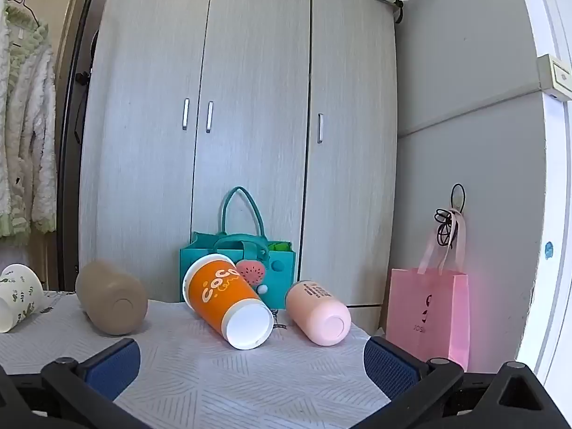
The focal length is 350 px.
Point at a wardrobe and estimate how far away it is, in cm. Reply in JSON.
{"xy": [242, 100], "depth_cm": 101.3}
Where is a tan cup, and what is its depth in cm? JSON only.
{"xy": [111, 303], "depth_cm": 37.5}
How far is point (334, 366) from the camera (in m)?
0.37
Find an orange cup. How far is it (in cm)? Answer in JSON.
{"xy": [228, 301], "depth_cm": 39.7}
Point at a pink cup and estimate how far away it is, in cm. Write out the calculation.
Location: (319, 313)
Edge pixels: (301, 329), (334, 296)
Span in the image = √((334 − 301)² + (329 − 296)²) = 47 px
Actual span ≈ 5.8 cm
Depth = focal length × actual span / span in the image = 350 × 5.8 / 47 = 43.2 cm
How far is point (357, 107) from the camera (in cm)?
108.8
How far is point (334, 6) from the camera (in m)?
1.00
